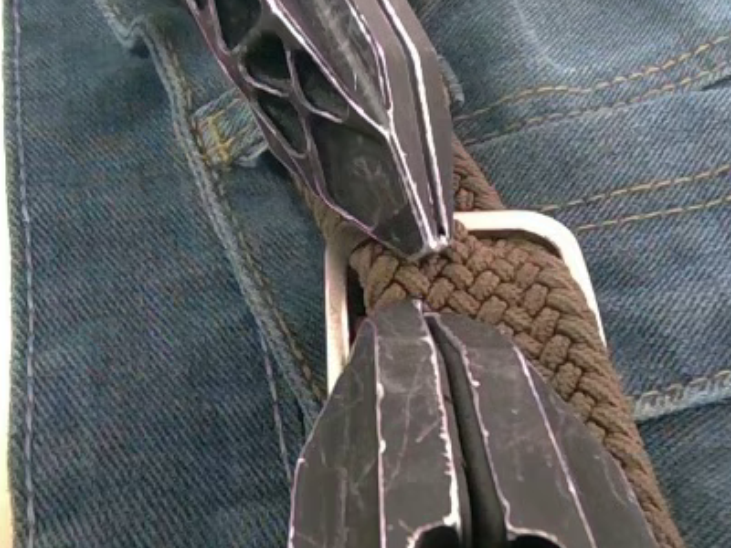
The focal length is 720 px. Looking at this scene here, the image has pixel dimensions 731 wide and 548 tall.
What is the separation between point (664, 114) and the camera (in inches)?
5.67

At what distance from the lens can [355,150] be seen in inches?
4.14

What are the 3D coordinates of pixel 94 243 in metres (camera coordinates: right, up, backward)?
(-0.050, 0.006, -0.133)

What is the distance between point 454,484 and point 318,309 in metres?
0.066

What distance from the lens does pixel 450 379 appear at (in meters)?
0.079

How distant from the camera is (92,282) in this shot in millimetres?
130

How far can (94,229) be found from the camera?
0.442 feet

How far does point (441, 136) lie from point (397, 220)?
0.052ft

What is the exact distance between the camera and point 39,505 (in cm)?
11.2

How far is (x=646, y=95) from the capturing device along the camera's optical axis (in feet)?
0.497

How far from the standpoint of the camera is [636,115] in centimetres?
14.4

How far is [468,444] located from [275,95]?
6.5 cm

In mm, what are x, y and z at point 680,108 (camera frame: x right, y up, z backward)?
(65, 34, -144)

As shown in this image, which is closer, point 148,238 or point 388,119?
point 388,119

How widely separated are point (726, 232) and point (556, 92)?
4.4 centimetres

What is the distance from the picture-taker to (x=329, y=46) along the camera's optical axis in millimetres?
103

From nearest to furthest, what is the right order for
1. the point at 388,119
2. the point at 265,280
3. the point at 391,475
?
the point at 391,475 → the point at 388,119 → the point at 265,280

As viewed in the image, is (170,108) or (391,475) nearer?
(391,475)

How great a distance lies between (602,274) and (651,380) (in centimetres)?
2.1

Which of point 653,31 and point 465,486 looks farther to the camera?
point 653,31

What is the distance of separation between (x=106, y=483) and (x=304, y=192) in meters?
0.055

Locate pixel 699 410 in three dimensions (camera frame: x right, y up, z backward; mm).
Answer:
(54, -22, -117)

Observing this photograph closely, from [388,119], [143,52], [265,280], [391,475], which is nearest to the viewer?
[391,475]
